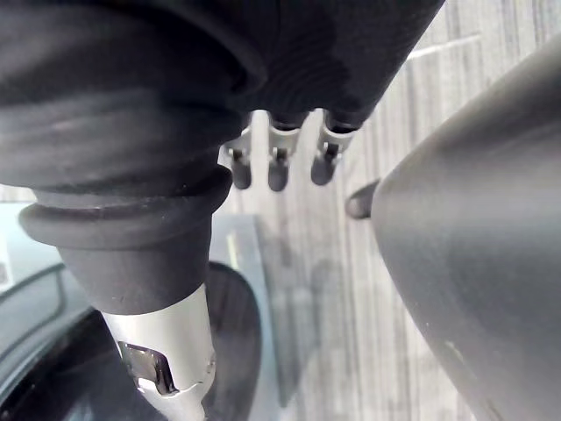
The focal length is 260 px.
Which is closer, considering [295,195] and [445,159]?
[445,159]

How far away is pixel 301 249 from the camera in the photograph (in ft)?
2.25

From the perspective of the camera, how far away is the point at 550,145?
0.287 ft

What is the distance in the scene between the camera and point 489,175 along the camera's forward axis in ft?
0.25

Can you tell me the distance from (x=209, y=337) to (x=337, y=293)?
61.8cm

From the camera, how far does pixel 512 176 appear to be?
0.316 feet

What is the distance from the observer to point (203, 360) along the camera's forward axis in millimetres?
75

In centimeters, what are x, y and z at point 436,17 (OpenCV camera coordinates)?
(32.2, -39.8, 51.2)

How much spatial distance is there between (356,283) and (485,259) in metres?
0.56

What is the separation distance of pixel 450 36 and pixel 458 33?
12mm

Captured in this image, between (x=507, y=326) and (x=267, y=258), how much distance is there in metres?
0.60

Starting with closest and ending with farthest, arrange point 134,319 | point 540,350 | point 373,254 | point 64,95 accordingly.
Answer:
point 64,95, point 134,319, point 540,350, point 373,254

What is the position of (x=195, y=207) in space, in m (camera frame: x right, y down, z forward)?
(-0.017, -0.003, 0.059)

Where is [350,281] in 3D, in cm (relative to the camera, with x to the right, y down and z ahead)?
(18.7, 14.7, 63.8)

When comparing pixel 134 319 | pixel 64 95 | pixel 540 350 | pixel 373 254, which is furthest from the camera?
pixel 373 254

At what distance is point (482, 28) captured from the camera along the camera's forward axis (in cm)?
48.5

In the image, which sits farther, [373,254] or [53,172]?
[373,254]

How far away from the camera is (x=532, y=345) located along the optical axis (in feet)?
0.29

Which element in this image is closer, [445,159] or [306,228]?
[445,159]

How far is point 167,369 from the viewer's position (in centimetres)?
6.7

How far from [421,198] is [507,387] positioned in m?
0.08

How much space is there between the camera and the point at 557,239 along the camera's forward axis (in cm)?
8.2

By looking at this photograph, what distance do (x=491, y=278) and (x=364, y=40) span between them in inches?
3.82
